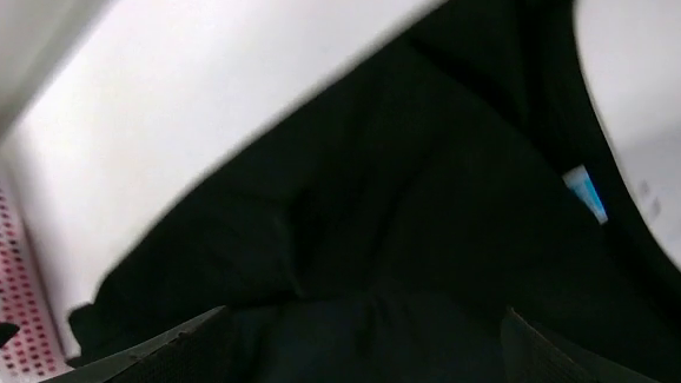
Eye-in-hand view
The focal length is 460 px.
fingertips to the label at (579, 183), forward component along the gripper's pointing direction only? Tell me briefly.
9.0 centimeters more.
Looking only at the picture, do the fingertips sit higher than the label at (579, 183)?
No.
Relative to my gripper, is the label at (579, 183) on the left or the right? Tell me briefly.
Right for the label at (579, 183).
